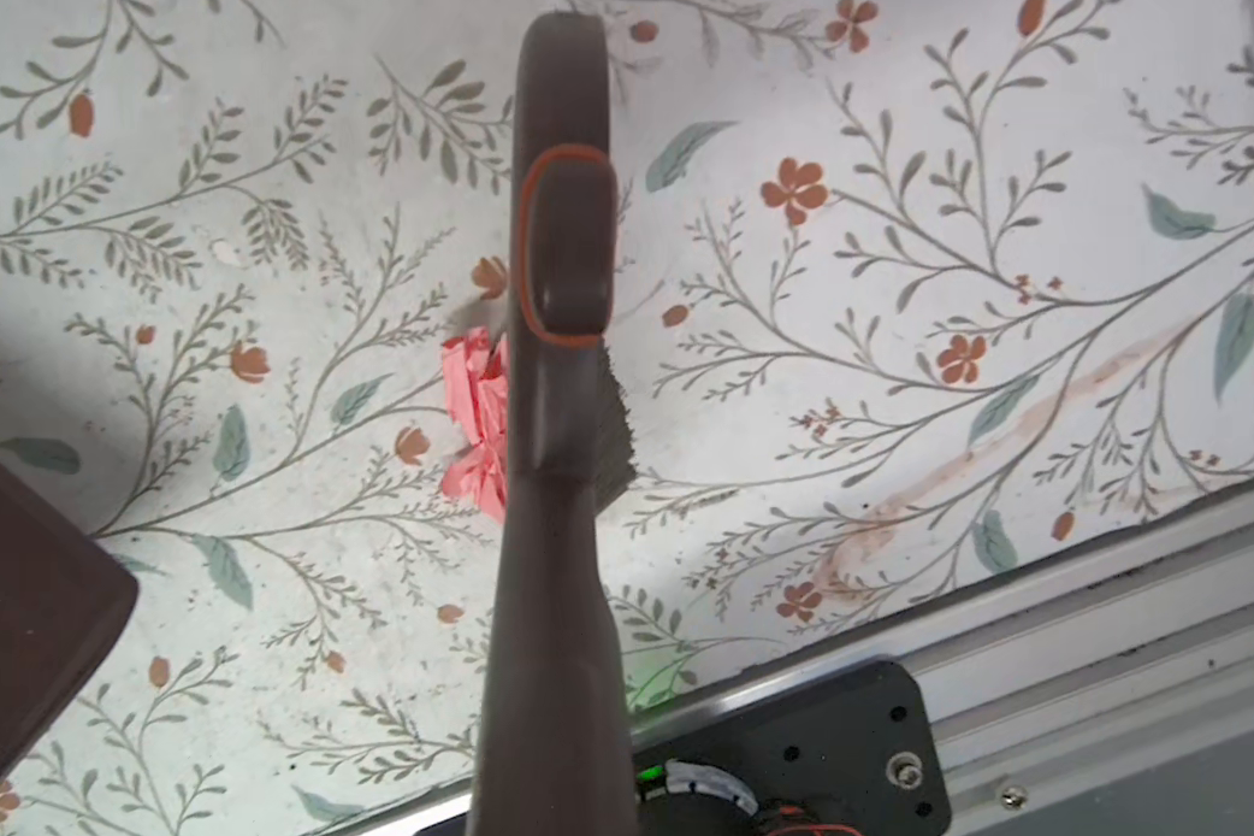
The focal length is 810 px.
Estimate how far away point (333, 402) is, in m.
0.262
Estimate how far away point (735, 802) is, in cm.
27.5
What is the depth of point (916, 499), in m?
0.277
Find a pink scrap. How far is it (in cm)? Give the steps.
Location: (474, 361)
Edge pixels: (474, 329), (474, 499)
Size in pixels = 499 − 329 = 170 px
Real size ≈ 5.2 cm
Distance = focal length × real size ÷ size in pixels = 810 × 5.2 ÷ 170 = 24.8 cm
